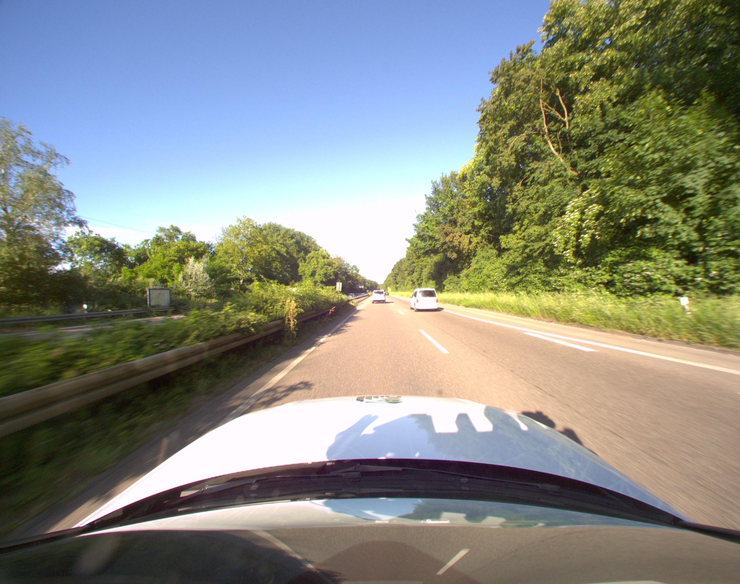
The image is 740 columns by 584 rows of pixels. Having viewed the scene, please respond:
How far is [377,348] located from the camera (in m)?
7.34

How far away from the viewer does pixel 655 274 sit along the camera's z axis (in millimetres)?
10798

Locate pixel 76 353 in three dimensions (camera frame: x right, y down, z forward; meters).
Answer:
(-3.24, 0.68, 3.00)

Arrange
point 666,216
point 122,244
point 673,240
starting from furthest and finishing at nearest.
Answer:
point 122,244, point 673,240, point 666,216

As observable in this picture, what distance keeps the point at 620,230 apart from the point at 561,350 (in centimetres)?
1369

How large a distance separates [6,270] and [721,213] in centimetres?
3466

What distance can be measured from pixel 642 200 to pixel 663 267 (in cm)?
272

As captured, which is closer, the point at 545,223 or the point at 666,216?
the point at 666,216

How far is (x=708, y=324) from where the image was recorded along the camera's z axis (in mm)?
7090

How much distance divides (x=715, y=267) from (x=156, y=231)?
7423 cm

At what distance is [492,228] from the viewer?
31231mm

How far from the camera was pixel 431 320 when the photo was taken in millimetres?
14104

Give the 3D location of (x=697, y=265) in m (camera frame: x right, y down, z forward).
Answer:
(11.13, -0.85, 9.55)

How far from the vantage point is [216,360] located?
17.1 feet

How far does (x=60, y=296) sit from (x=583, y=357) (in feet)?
99.4

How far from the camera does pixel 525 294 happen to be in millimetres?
17994

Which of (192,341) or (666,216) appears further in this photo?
(666,216)

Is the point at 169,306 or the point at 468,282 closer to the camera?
the point at 169,306

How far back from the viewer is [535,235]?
702 inches

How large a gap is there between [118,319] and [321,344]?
4400mm

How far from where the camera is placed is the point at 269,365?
19.1 feet

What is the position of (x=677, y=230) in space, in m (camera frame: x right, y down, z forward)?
(11.44, -2.24, 10.49)

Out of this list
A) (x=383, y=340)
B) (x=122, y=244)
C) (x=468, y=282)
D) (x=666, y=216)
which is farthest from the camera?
(x=122, y=244)
